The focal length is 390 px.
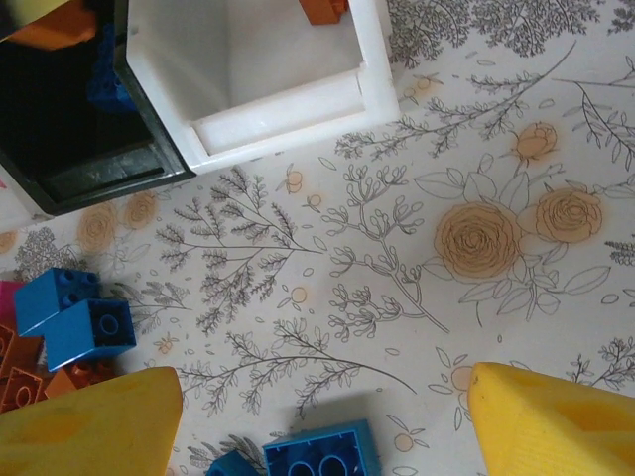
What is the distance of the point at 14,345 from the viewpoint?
260 millimetres

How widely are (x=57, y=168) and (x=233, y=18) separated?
0.160m

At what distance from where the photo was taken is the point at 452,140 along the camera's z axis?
8.00 inches

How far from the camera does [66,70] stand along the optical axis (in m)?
0.283

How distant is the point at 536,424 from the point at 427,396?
0.407 ft

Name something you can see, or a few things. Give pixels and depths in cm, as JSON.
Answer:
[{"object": "flowered counter", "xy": [476, 149], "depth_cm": 19.8}]

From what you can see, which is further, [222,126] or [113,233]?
[113,233]

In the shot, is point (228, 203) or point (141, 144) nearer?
point (141, 144)

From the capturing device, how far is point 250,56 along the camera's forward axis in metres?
0.261

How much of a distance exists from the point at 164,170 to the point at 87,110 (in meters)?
0.125

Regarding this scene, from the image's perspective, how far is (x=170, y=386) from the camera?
0.089m

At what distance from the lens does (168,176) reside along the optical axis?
228mm

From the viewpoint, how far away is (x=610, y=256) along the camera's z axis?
0.549 feet

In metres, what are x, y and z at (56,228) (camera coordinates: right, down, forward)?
(-0.208, -0.007, 0.301)

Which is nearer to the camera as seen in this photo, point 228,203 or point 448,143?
point 448,143

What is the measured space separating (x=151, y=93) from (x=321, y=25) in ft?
0.386

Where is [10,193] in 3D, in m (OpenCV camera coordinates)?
(-0.208, -0.029, 0.257)

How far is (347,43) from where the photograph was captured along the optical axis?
0.236 meters
